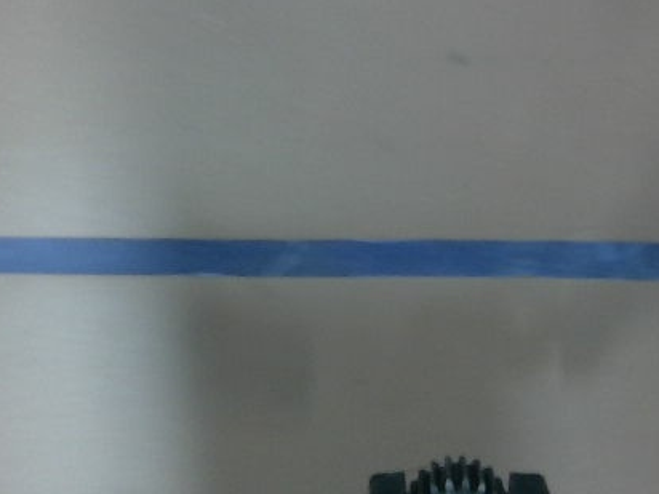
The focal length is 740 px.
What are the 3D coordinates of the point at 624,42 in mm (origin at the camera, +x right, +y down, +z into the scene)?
(77, -53, 186)

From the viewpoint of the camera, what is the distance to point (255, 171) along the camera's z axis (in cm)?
20.8

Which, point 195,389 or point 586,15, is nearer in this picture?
point 586,15

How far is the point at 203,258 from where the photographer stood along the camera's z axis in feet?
0.709

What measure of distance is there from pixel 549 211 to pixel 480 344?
43 mm

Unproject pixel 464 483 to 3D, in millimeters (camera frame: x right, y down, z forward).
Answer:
(27, 47, 144)

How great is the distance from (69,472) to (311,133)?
5.14 inches

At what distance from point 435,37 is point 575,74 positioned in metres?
0.038

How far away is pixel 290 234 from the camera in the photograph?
211mm

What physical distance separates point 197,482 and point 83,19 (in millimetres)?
138

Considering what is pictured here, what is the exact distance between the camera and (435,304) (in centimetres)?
20.9

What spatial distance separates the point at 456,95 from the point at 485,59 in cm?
1.2

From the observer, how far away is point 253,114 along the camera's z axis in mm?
205

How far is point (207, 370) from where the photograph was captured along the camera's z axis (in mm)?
224

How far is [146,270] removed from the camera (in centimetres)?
21.9

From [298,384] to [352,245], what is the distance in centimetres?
4.6

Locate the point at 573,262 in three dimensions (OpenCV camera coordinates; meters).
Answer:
(0.068, 0.004, 0.201)

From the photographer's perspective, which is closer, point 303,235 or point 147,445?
point 303,235

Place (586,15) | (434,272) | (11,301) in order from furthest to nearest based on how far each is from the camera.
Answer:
(11,301) → (434,272) → (586,15)

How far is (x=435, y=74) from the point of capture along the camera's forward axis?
19.5cm

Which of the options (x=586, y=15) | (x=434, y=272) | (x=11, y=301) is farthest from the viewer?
(x=11, y=301)

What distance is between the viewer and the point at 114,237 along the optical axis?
0.717 feet

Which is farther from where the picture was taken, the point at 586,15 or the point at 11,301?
the point at 11,301
